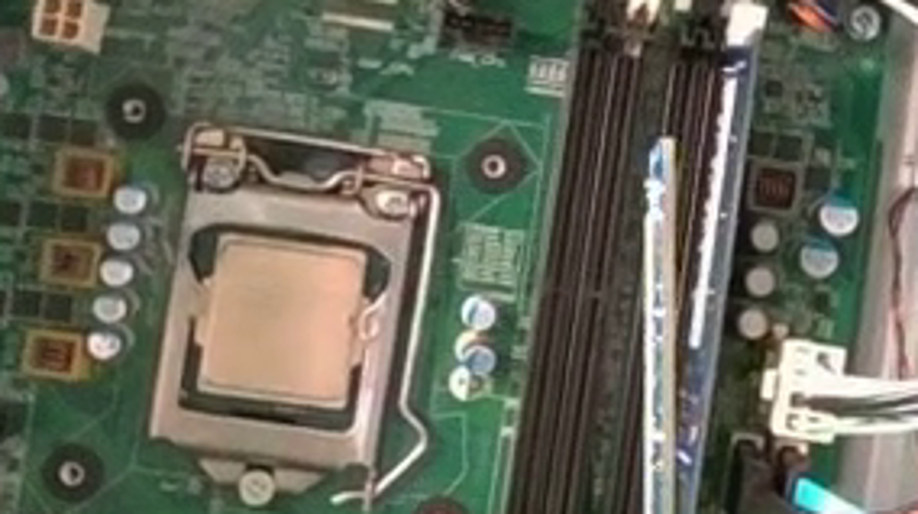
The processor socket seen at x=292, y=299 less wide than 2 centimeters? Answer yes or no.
no
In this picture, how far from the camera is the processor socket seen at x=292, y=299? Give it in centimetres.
26.2
